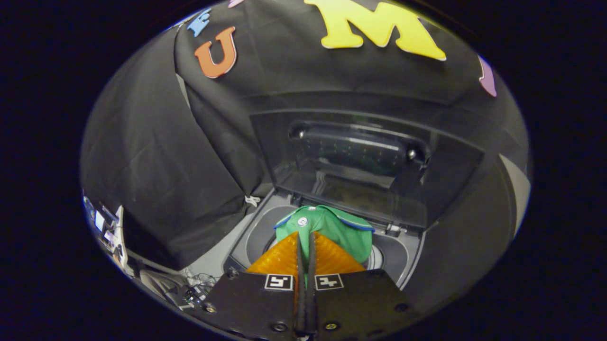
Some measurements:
- Find the distance between the green shirt at (x=339, y=232) and the camera. I need it in cm. Round it.
- I'd say 15 centimetres.
- Estimate the camera's range to the washer at (x=403, y=258). I need it in cm. Round it.
- It's roughly 19 centimetres from the lens.
- State how much farther from the camera point (x=281, y=87) is than point (x=385, y=75). I need it in cm. Round it.
- About 15 centimetres.
- Give me the range from the camera to point (x=251, y=166). I need it in cm. Round it.
- Somewhere near 97 centimetres.
- What's the depth of point (x=425, y=237) in this frame? I need it in cm. Round it.
- About 19 centimetres from the camera.
- I'd like the distance from the camera to point (x=231, y=122). I need it in cm. Round it.
- Approximately 67 centimetres.
- how far between the washer at (x=403, y=258) and the green shirt at (x=339, y=232)
I need it in cm. Round it.
- Looks like 19 centimetres.
